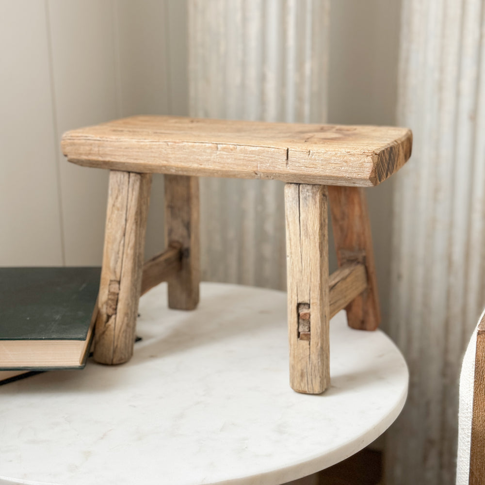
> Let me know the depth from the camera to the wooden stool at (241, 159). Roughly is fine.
74 cm.
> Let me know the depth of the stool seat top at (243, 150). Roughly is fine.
74 cm.
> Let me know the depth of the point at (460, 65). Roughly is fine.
102 cm.
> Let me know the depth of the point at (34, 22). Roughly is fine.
100 cm.
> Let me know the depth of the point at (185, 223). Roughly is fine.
95 cm.
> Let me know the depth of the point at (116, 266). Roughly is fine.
82 cm.
